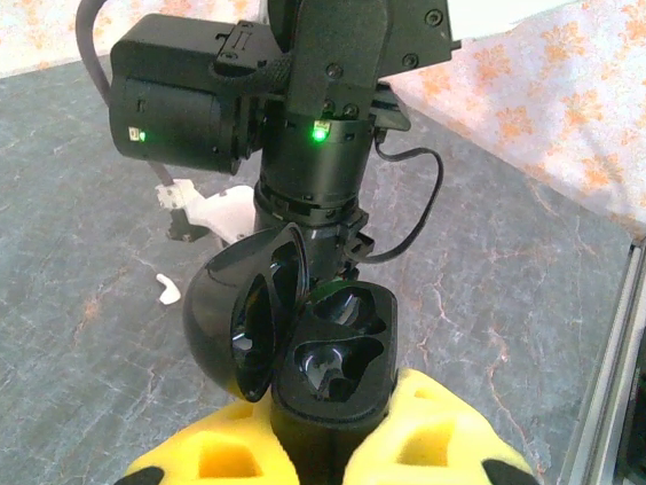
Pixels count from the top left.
Say which is nearer to the lens: the spot at pixel (392, 452) or the charging case at (336, 361).
Answer: the spot at pixel (392, 452)
Who's closer to the camera, the spot at pixel (203, 32) or the spot at pixel (359, 300)?
Answer: the spot at pixel (359, 300)
Give the depth of the spot at pixel (306, 343) relative to the camera. (Unit: centimetres) Round it.
Answer: 9 cm
Between the spot at pixel (497, 233) and the spot at pixel (257, 358), which is further from where the shot was taken?
Answer: the spot at pixel (497, 233)
Tell me if the spot at pixel (253, 298) is nearer to the camera than 3 cm. (yes/no)
Answer: no
In the actual world, the spot at pixel (359, 300) is how far from the charging case at (336, 361) in centimetres? Round it.
Answer: 2 cm
need distance the spot at pixel (497, 233) to the spot at pixel (203, 32)
(Unit: centimetres) Round it.
Answer: 44 cm
Measure how far the spot at pixel (257, 358) and the spot at pixel (253, 298) are from each other. (Unit: centimetres) Round it.
Answer: 1 cm
